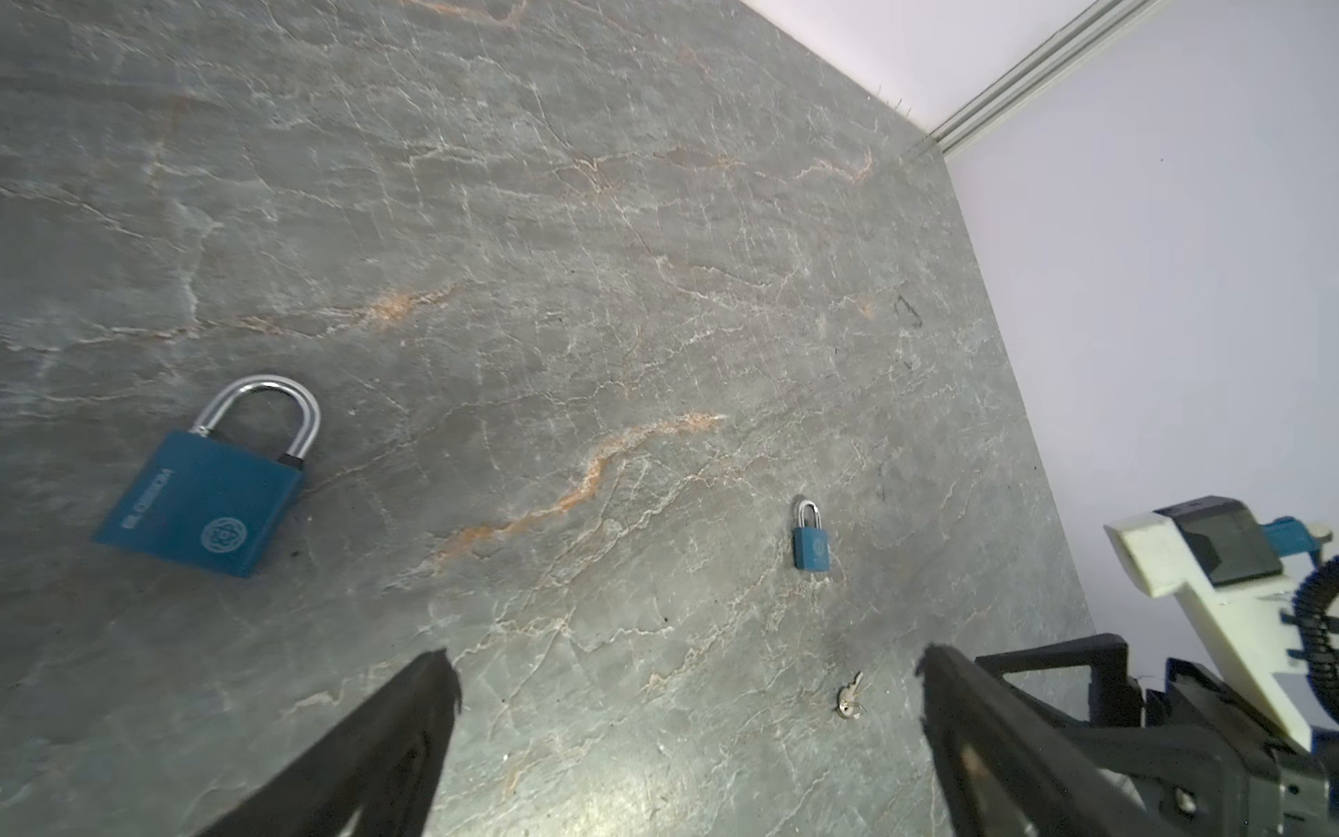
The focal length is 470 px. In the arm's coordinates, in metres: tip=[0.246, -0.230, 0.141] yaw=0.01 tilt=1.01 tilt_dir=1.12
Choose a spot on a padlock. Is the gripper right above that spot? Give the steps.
Padlock: pixel (202, 507)
Spot straight below the gripper: (492, 655)
Gap right in the picture: about -0.098 m
Gap up in the picture: about 0.043 m
Picture right, in the arm's axes = (cos(yaw), sin(yaw)) = (cos(0.01), sin(0.01)) = (1.000, 0.010)
Picture up, in the arm's axes = (-sin(yaw), cos(yaw)) = (-0.010, 1.000)
Move = gap right * picture right + gap up * picture up = -0.098 * (1.000, 0.010) + 0.043 * (-0.010, 1.000) = (-0.098, 0.042) m
Goal = tip + move = (0.246, -0.230) + (-0.098, 0.042) = (0.148, -0.188) m
Length of the move = sqrt((-0.098)^2 + 0.042^2) = 0.107 m
Lined up (within 0.02 m)? 0.107 >= 0.02, so no
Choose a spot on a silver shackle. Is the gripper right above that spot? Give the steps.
Silver shackle: pixel (258, 381)
Spot straight below the gripper: (492, 655)
Gap right in the picture: about -0.095 m
Gap up in the picture: about 0.086 m
Picture right, in the arm's axes = (cos(yaw), sin(yaw)) = (cos(0.01), sin(0.01)) = (1.000, 0.010)
Picture up, in the arm's axes = (-sin(yaw), cos(yaw)) = (-0.010, 1.000)
Move = gap right * picture right + gap up * picture up = -0.095 * (1.000, 0.010) + 0.086 * (-0.010, 1.000) = (-0.096, 0.085) m
Goal = tip + move = (0.246, -0.230) + (-0.096, 0.085) = (0.150, -0.145) m
Length of the move = sqrt((-0.096)^2 + 0.085^2) = 0.128 m
Lined up (within 0.02 m)? 0.128 >= 0.02, so no
